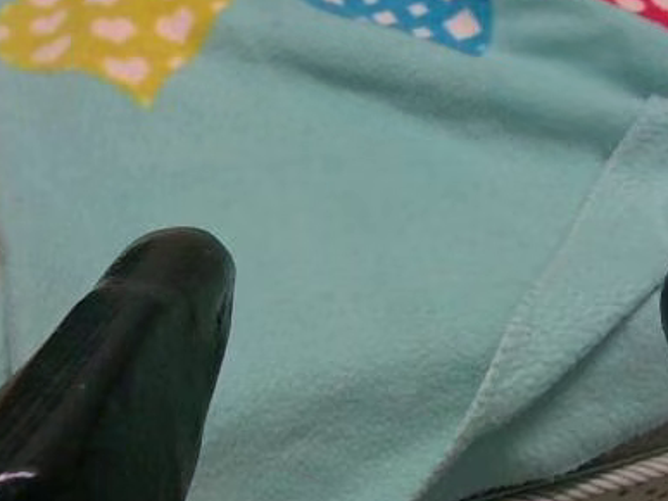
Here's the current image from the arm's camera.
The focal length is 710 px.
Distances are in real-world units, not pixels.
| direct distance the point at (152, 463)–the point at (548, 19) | 14.1 inches |
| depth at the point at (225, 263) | 4.0 inches |
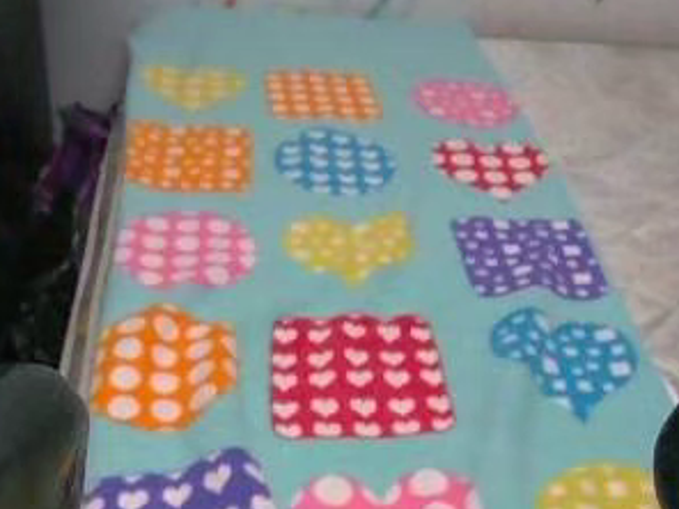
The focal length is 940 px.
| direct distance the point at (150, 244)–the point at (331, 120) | 12.9 inches |
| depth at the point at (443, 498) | 24.0 inches |
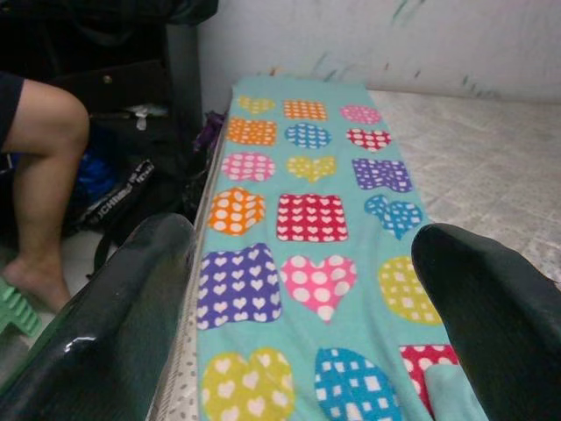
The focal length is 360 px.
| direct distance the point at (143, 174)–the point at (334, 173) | 24.0 inches |
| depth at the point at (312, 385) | 17.2 inches |
